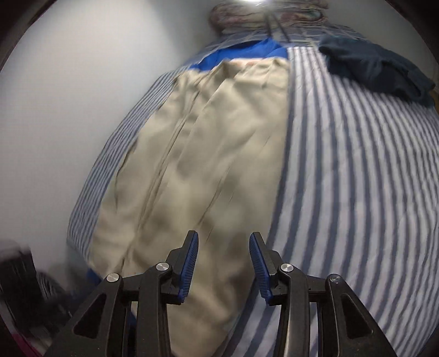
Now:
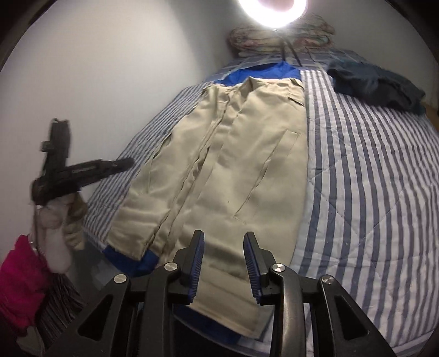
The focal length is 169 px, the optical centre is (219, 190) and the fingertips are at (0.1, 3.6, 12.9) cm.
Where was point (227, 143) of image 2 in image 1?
[187, 150]
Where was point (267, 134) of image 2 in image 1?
[236, 136]
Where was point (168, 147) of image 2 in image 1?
[133, 156]
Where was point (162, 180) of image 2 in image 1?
[129, 197]
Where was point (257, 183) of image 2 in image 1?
[215, 199]
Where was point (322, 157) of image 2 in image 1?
[307, 169]
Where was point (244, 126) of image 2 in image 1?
[210, 126]
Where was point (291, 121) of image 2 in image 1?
[268, 117]
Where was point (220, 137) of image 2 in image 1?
[181, 141]
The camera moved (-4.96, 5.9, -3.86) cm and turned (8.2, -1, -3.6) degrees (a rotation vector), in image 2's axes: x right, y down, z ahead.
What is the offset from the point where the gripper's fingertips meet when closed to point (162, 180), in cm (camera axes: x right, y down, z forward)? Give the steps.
Match in image 1: (129, 197)
Lens distortion: noticeable, but triangulation still works here
With the camera's turn undone = (129, 197) rotated by (-8.2, 1, 3.6) degrees = (131, 216)
Shift in y = 216 - 180 = 36 px
Pixels from centre = 216 - 190 = 26 px
Depth = (focal length × move down - pixels from centre × move ahead) / shift = (169 × 5.9 - 26 × (-3.86)) / 36 = (997.1 - (-100.36)) / 36 = 1097.46 / 36 = 30.5 cm
Right of the camera ≈ -10.7 cm
Down from the camera ≈ -1.9 cm
From the fingertips = (right, down, depth) - fingertips = (-10.7, -1.9, 30.5) - (0.1, 3.6, 12.9) = (-10.8, -5.5, 17.6) cm
Is that point where the fingertips would close? no
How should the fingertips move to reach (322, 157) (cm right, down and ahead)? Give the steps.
Match in image 1: (307, 169)
Lens distortion: too large to triangulate
Depth ≈ 21.8 cm
Right of the camera ≈ 15.7 cm
Down from the camera ≈ -5.1 cm
From the fingertips = (right, down, depth) - fingertips = (15.7, -5.1, 21.8) - (0.1, 3.6, 12.9) = (15.6, -8.7, 8.9) cm
Is that point where the fingertips would close? no
